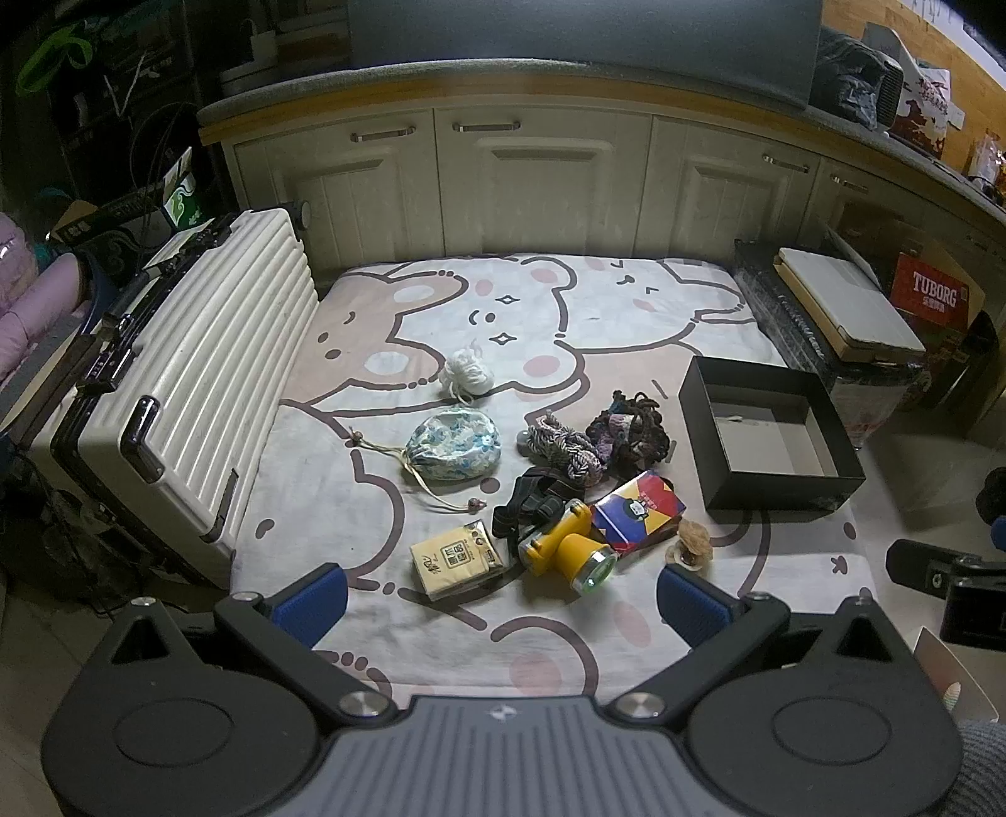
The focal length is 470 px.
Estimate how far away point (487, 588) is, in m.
0.43
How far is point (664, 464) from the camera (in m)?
0.51
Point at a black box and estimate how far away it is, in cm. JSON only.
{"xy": [770, 440], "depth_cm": 53.4}
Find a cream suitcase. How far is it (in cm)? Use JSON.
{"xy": [155, 438], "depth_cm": 34.7}
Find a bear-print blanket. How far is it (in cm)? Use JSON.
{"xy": [567, 330], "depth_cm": 65.8}
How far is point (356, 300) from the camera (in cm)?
73.0
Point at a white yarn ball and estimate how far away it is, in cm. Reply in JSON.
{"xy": [466, 376], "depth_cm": 55.2}
